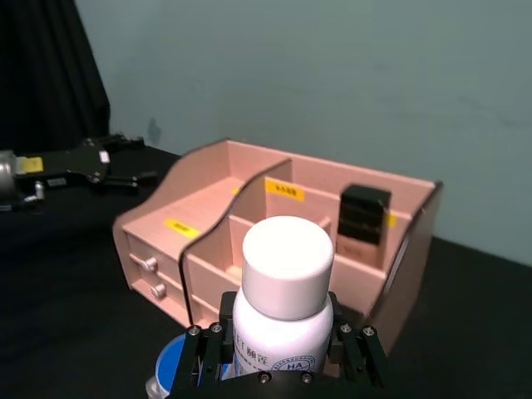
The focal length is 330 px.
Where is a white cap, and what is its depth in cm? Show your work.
Location: (288, 251)
Opposite edges: (286, 319), (289, 216)
Size in pixels = sqrt((289 - 286)**2 + (319 - 216)**2) = 103 px
Physical size ~ 4.0 cm
Depth = focal length * physical size / size in pixels = 330 * 4.0 / 103 = 12.8 cm
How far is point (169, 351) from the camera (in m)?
0.245
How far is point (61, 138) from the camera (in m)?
0.954
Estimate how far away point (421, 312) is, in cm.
33.7
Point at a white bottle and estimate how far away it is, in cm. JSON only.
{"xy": [283, 307], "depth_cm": 11.5}
